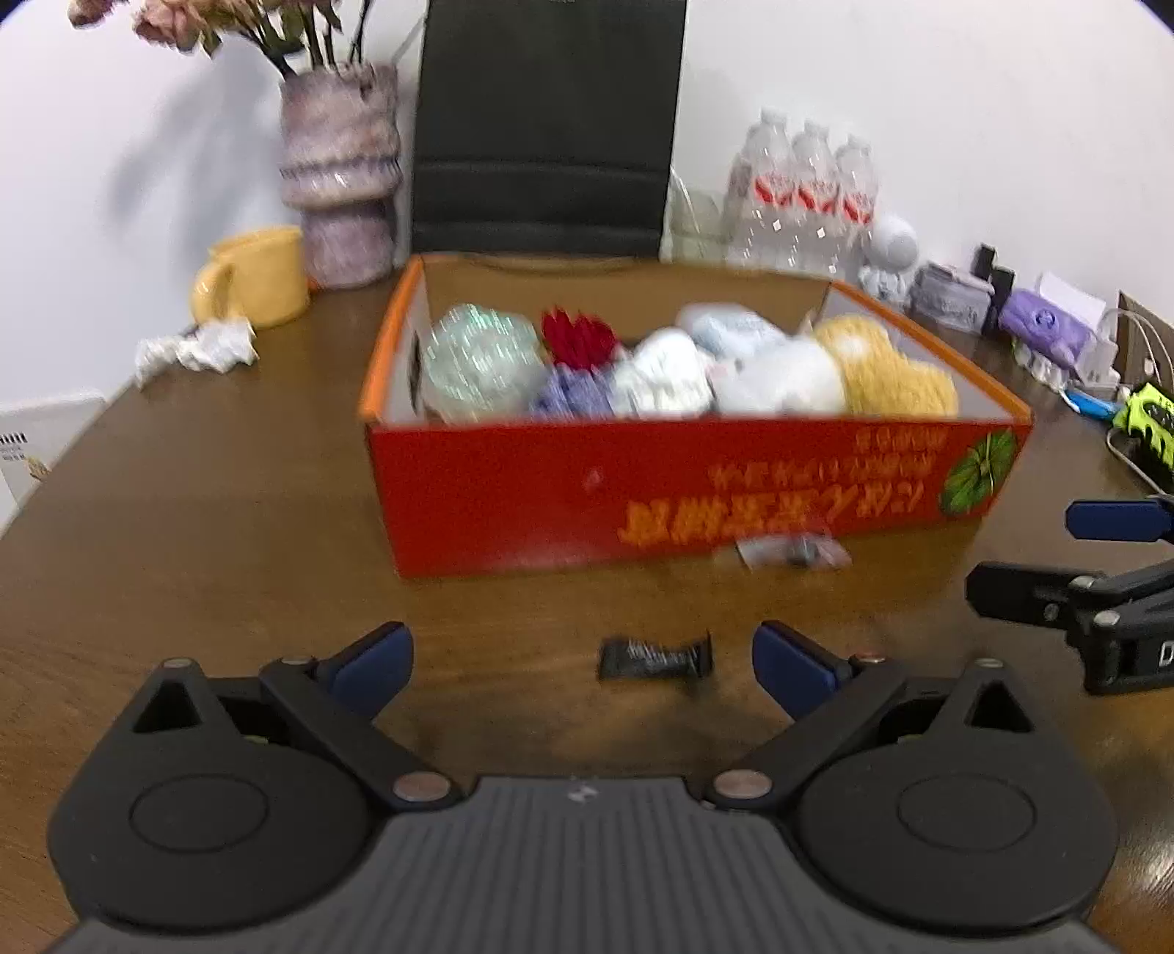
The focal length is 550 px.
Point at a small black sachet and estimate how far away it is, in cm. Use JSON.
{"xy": [657, 656], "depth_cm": 18.0}
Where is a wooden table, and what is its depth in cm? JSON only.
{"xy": [221, 514], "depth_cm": 22.6}
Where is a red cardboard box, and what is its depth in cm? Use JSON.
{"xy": [660, 491], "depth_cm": 19.6}
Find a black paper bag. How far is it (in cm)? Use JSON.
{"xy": [545, 125], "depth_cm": 43.9}
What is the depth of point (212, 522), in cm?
22.0
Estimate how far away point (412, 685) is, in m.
0.169
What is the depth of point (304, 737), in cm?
7.1
